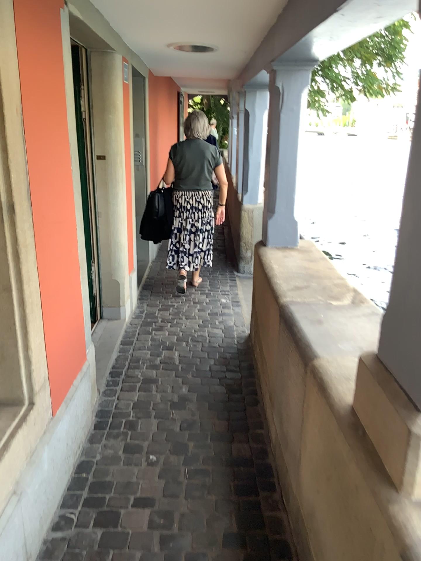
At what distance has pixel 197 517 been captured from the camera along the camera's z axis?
184cm

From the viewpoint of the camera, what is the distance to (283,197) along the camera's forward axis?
306 cm

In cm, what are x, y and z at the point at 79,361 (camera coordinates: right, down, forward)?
(-61, 41, 219)

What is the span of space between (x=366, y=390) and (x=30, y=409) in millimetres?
1149

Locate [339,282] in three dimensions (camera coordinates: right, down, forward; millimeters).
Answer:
(658, 42, 2357)

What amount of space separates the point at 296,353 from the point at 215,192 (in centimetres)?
269

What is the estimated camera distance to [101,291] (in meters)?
3.52

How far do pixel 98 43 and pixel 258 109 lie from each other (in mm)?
1948

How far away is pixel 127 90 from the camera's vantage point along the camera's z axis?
3258 millimetres

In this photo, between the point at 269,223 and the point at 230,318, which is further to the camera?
the point at 230,318

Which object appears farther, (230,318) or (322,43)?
(230,318)

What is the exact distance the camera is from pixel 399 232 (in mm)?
1066

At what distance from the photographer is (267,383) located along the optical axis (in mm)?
2371

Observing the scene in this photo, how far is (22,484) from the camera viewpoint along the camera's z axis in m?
1.55

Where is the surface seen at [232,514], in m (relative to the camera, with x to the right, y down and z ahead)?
(0.09, 0.96, 1.86)

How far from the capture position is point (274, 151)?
3.03m

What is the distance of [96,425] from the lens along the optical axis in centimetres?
240

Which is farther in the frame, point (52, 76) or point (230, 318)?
point (230, 318)

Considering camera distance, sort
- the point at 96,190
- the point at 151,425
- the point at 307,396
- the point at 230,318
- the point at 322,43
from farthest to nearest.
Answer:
the point at 230,318, the point at 96,190, the point at 151,425, the point at 322,43, the point at 307,396

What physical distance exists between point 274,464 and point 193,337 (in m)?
1.47

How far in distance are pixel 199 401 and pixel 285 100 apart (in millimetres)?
1881

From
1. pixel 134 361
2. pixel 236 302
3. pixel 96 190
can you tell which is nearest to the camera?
pixel 134 361

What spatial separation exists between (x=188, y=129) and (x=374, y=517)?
3.57 meters
